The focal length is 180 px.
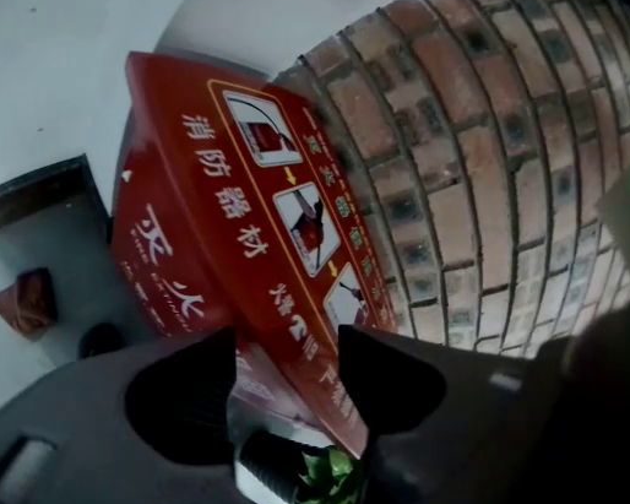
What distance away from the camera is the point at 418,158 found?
20.1cm

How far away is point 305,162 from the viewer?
0.498ft

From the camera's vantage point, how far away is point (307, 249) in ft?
0.425

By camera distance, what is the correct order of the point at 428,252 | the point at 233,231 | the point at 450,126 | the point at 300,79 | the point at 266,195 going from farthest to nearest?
the point at 428,252 → the point at 300,79 → the point at 450,126 → the point at 266,195 → the point at 233,231

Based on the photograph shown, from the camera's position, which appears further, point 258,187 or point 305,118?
point 305,118

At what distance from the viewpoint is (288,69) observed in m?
0.187

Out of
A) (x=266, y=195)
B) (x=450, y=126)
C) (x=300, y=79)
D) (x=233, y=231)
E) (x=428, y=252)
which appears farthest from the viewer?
(x=428, y=252)

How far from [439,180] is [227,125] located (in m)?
0.240

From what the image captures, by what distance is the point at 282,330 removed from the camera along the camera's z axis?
0.098 m

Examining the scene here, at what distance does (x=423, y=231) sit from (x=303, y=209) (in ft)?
0.641

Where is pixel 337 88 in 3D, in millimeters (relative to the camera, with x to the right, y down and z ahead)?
(34, -206, 187)

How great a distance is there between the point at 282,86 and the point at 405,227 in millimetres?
267

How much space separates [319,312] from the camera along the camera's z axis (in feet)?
0.417

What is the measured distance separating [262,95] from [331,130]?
12.1cm

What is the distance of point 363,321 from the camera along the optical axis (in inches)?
7.04

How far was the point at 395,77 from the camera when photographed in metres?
0.159

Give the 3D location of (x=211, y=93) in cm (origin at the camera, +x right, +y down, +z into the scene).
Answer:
(-6.1, -9.7, 7.9)

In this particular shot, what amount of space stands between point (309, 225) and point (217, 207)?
0.236ft

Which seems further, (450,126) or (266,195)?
(450,126)

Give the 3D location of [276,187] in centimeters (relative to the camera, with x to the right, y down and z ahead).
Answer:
(-2.5, -4.3, 11.5)

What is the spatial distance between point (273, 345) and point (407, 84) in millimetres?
285

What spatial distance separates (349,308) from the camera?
0.163 metres

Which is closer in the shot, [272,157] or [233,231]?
[233,231]
